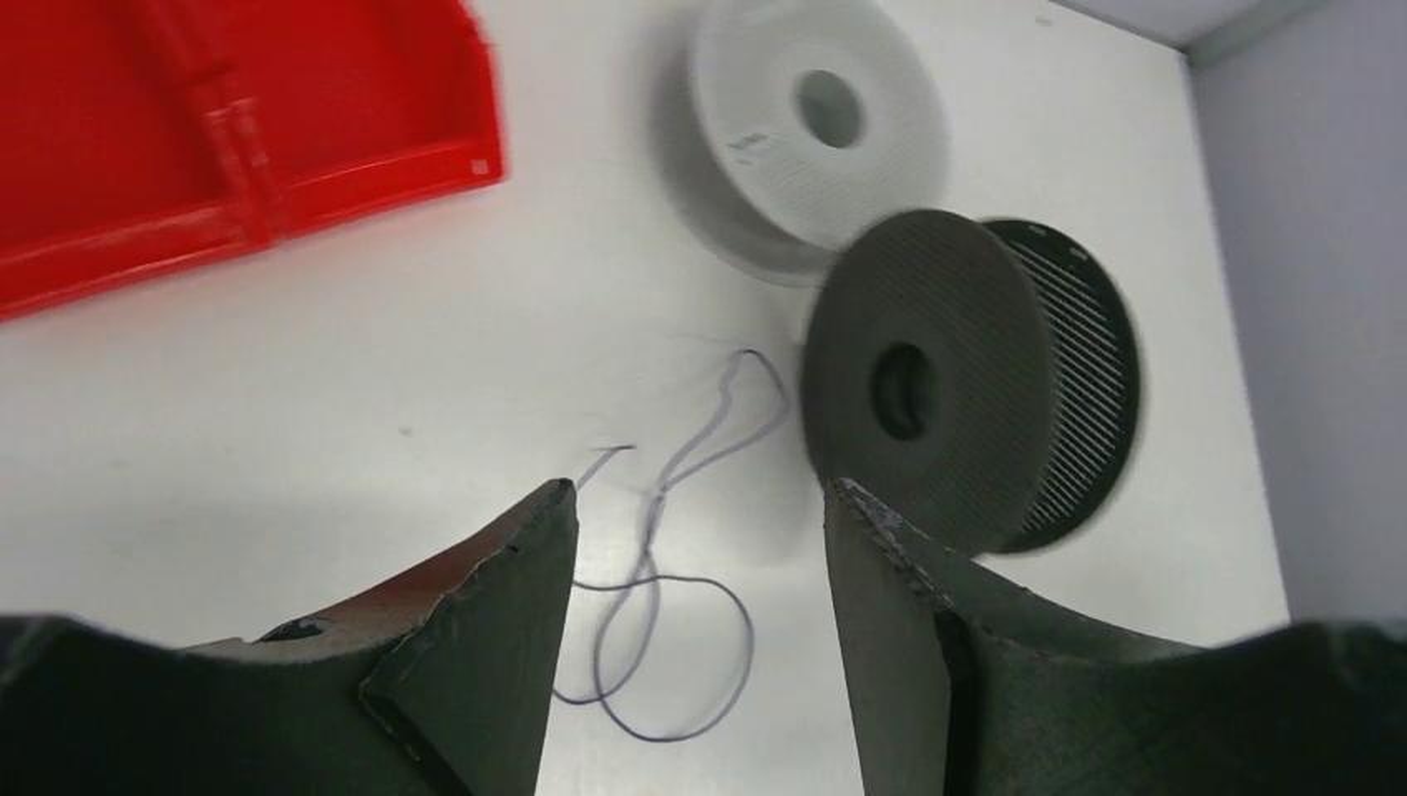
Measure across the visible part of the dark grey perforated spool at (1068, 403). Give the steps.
True size: about 15.3 cm
Edges: (1060, 232), (1075, 529)
Size in the image = sqrt((1075 - 1060)^2 + (529 - 232)^2) = 297 px
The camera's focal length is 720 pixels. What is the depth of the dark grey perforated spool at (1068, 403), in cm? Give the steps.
Distance = focal length * true size / size in the image = 720 * 15.3 / 297 = 37.1 cm
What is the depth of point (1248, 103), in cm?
77.2
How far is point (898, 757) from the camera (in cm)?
9.1
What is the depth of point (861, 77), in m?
0.479
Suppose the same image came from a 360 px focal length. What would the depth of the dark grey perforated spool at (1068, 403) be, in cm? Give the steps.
Distance = focal length * true size / size in the image = 360 * 15.3 / 297 = 18.5 cm
